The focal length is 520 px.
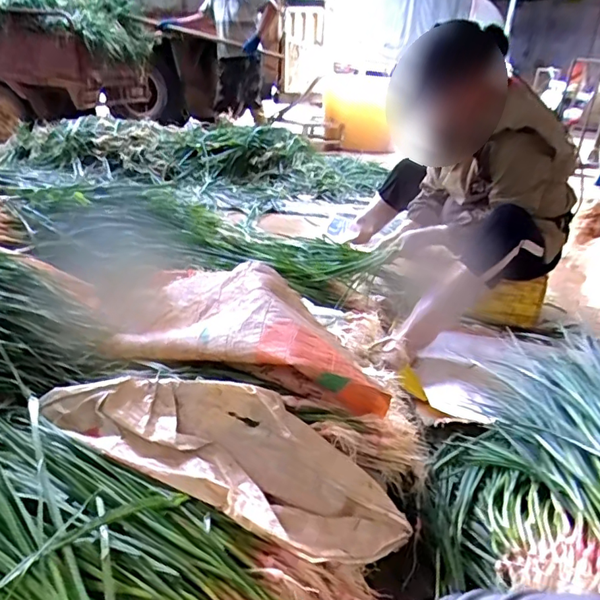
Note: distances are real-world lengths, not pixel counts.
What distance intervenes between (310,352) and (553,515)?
399 millimetres

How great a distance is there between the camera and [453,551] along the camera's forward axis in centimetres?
77.1

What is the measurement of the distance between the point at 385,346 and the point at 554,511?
1.519 feet

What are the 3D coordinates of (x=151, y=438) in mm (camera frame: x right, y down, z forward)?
(-191, 179, 664)

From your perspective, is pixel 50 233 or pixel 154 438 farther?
pixel 50 233

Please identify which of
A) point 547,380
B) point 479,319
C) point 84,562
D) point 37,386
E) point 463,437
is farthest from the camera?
point 479,319

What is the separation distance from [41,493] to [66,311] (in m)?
0.44

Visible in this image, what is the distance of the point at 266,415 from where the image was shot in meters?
0.69

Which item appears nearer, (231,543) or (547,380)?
(231,543)

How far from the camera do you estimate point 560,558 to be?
63.3cm

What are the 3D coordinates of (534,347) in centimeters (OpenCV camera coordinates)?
(47.0, 9.6, 103.3)

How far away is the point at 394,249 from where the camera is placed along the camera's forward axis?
68.05 inches

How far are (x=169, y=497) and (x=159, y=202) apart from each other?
1.36m

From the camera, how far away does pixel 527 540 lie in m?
0.69

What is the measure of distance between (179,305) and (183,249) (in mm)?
467

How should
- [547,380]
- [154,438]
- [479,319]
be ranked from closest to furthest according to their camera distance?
[154,438], [547,380], [479,319]

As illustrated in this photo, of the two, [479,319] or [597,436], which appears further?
[479,319]

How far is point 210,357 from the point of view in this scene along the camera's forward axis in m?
0.79

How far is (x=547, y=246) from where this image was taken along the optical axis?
64.43 inches

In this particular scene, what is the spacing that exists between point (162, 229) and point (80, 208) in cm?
26.0

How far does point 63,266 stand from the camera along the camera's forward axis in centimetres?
159.2

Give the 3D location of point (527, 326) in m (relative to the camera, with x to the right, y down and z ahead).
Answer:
(0.798, 0.094, 1.810)

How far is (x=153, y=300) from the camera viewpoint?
104.5 centimetres
